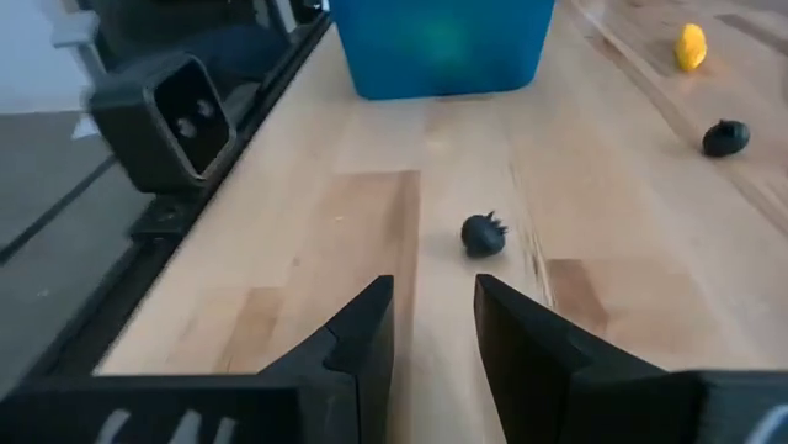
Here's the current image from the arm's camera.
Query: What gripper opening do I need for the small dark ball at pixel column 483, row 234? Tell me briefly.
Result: Probably around 15 mm.
